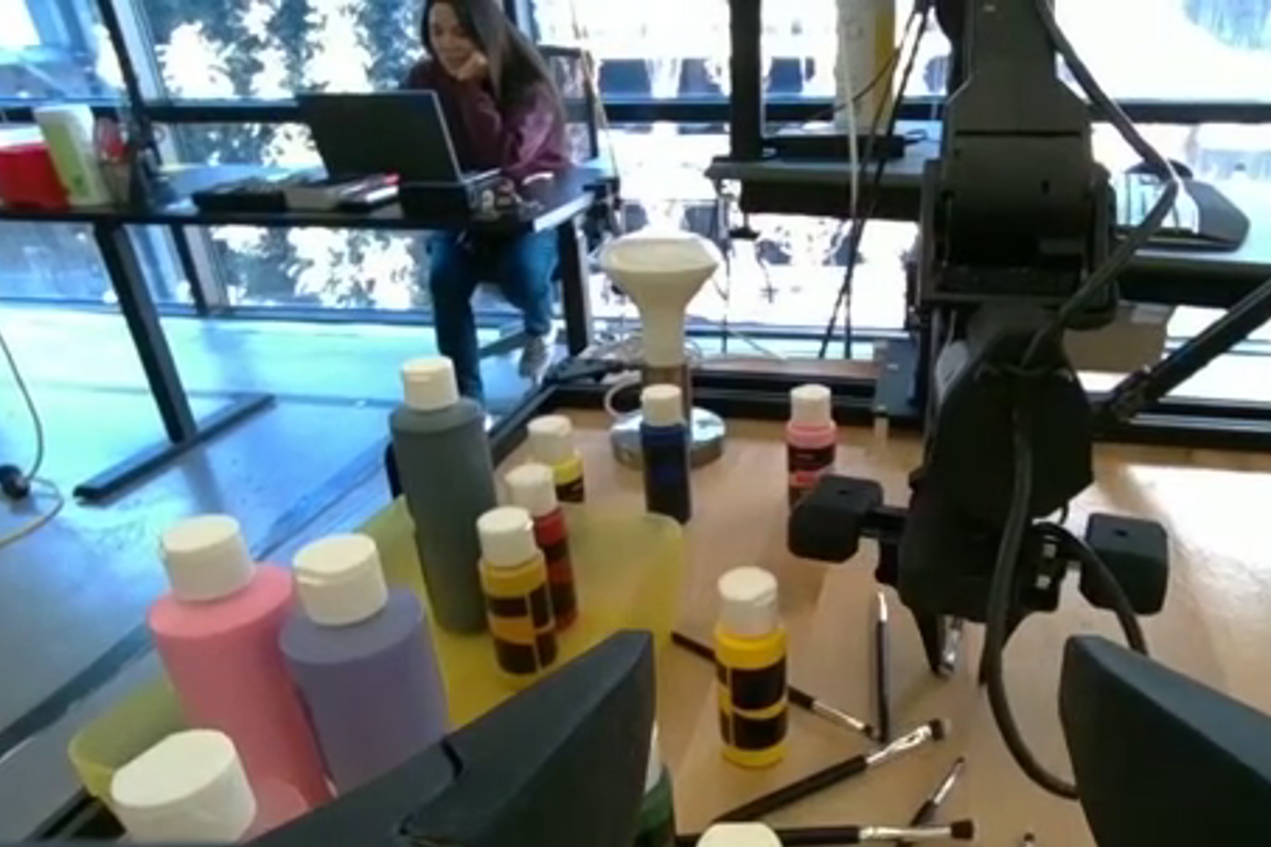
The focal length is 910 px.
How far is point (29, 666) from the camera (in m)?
1.86
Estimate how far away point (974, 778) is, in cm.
44.2
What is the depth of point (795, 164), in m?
1.22
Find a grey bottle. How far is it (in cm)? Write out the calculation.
Position in the image: (436, 422)
Edge pixels: (426, 357), (472, 631)
Apparent span = √((472 − 426)² + (631 − 357)²) = 278 px
True span ≈ 16.3 cm
Distance = focal length × true span ÷ apparent span = 910 × 16.3 ÷ 278 = 53.4 cm
